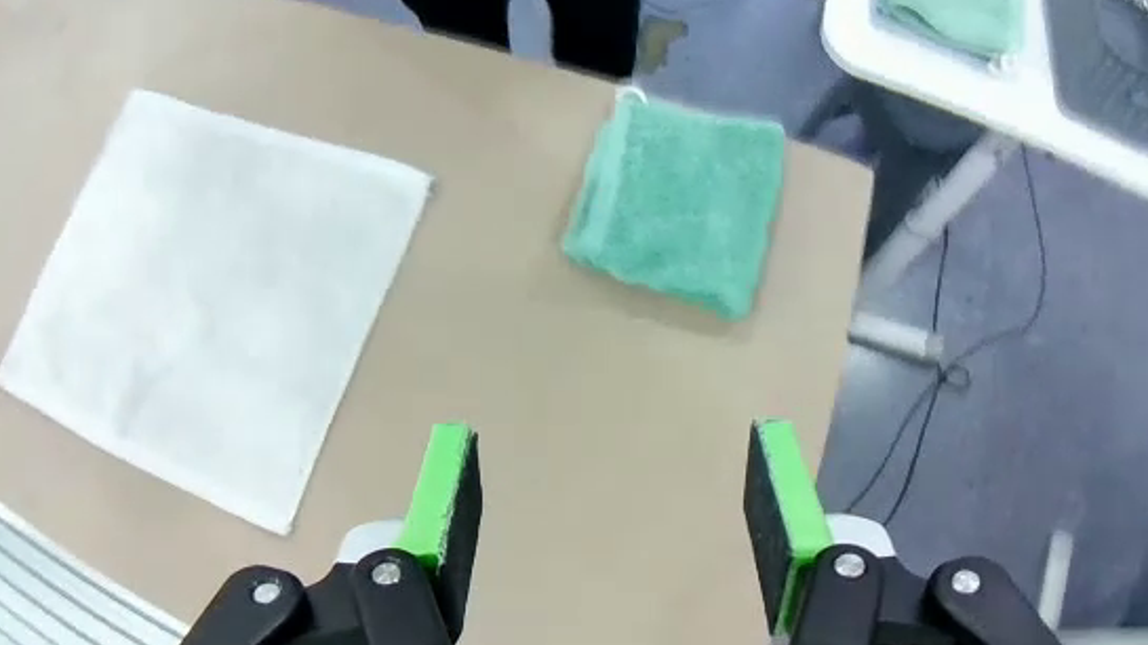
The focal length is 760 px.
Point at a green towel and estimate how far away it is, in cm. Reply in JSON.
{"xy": [677, 201], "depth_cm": 65.8}
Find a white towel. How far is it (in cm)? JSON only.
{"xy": [213, 298], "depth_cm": 62.2}
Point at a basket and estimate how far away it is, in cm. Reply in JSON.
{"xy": [1140, 26], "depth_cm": 82.7}
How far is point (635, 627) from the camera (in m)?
0.538
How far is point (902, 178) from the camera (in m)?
1.380
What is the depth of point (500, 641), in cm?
52.8
